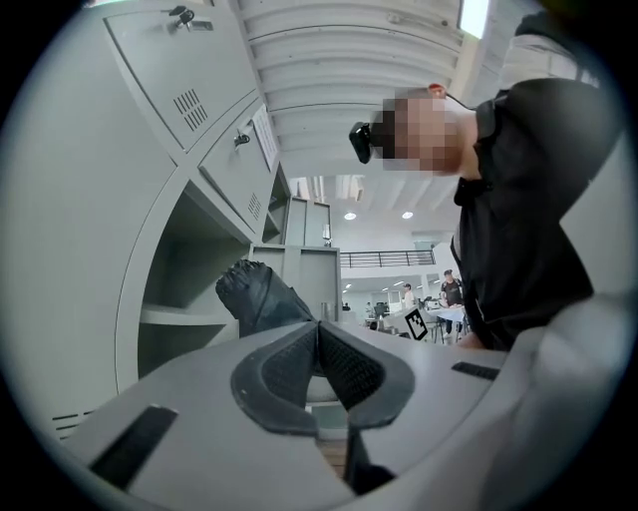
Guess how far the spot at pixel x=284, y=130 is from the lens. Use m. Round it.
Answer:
1.36
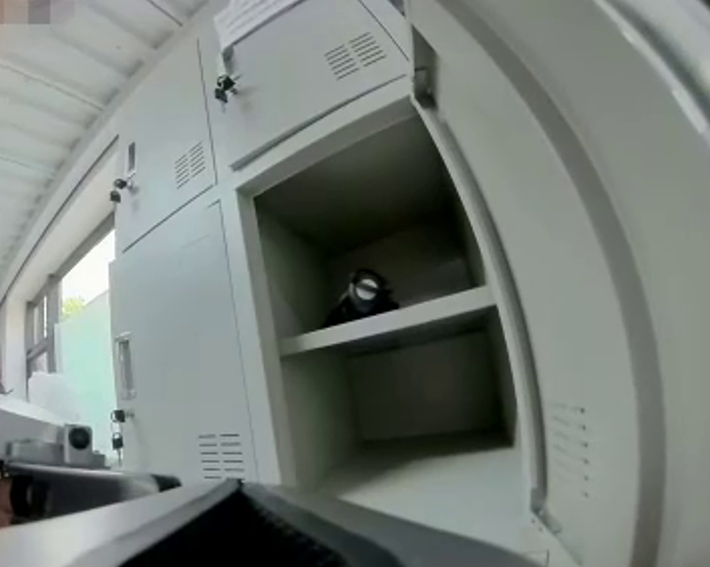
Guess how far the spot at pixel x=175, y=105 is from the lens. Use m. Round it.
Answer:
0.50
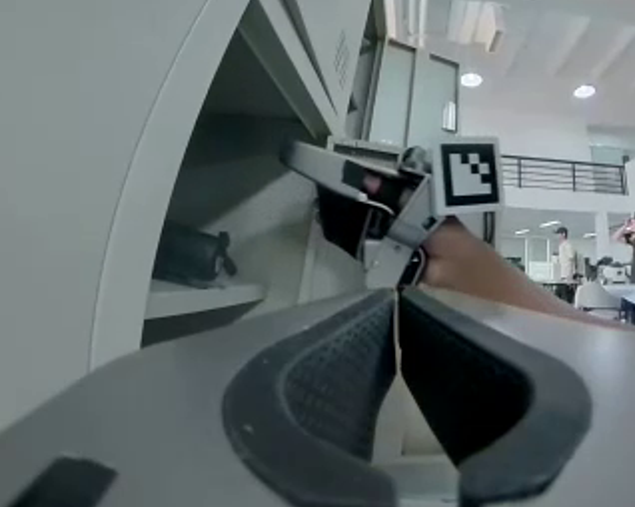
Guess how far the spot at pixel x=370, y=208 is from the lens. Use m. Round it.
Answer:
0.24
